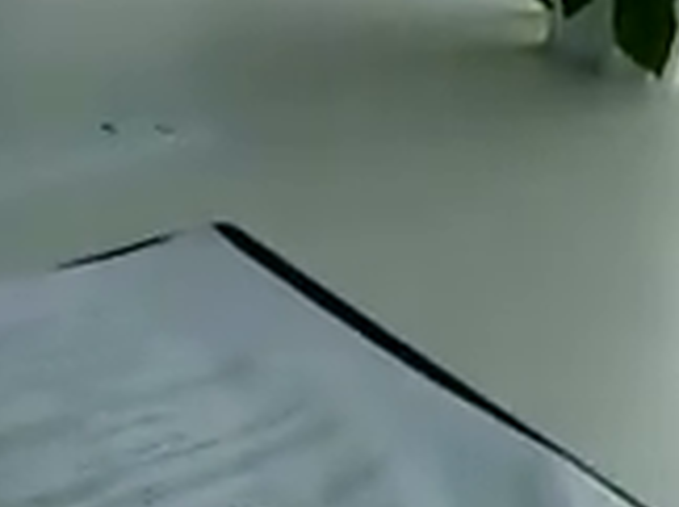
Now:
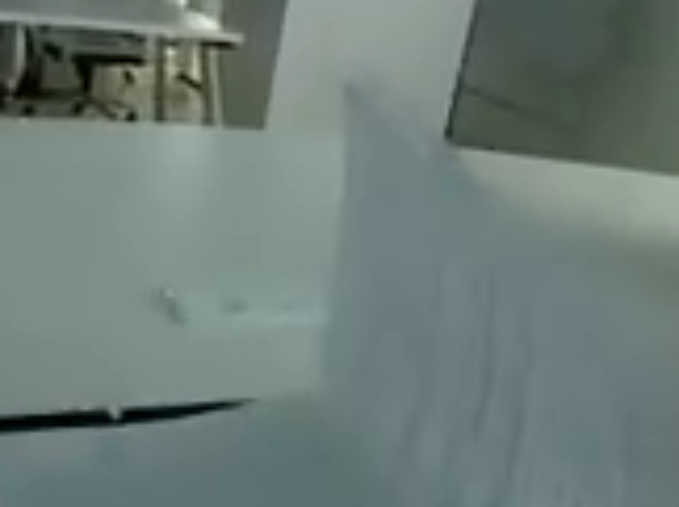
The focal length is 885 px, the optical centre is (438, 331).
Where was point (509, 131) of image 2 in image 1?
out of view
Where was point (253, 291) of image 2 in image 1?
out of view
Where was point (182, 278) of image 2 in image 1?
out of view
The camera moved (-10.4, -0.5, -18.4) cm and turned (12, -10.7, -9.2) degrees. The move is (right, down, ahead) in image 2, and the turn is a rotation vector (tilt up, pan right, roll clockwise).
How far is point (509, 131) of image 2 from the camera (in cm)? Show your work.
In image 1: out of view, so can't triangulate
Depth ≈ 385.0 cm
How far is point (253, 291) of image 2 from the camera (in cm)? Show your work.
In image 1: out of view, so can't triangulate
Depth ≈ 64.1 cm
